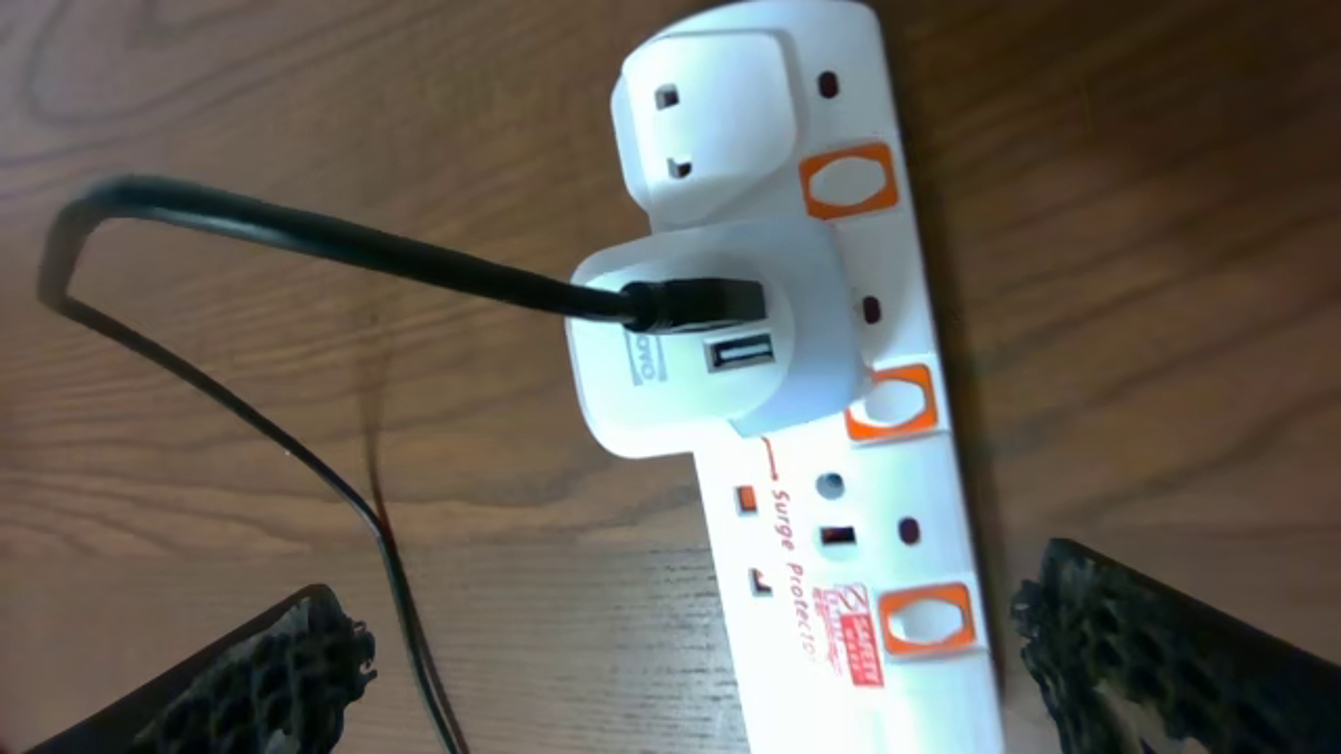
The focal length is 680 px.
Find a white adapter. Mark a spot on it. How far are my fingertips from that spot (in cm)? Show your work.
Where the fingertips would meet: at (662, 623), depth: about 9.5 cm
White adapter: at (751, 103), depth: about 16.6 cm
Forward = object depth - fingertip depth = 16.6 - 9.5 = 7.1 cm
Right of the fingertips: about 2.1 cm
Down from the fingertips: about -10.1 cm
Distance = sqrt(forward^2 + right^2 + down^2) = sqrt(7.1^2 + 2.1^2 + (-10.1)^2) = 12.5 cm
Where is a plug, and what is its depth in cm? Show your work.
Position in the image: (682, 390)
Edges: (573, 363), (852, 305)
Size in pixels = sqrt((852 - 573)^2 + (363 - 305)^2) = 285 px
True size: about 6.5 cm
Depth = focal length * true size / size in pixels = 680 * 6.5 / 285 = 15.5 cm
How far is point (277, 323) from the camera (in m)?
0.286
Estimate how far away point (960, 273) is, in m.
0.176
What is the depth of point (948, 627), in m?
0.166
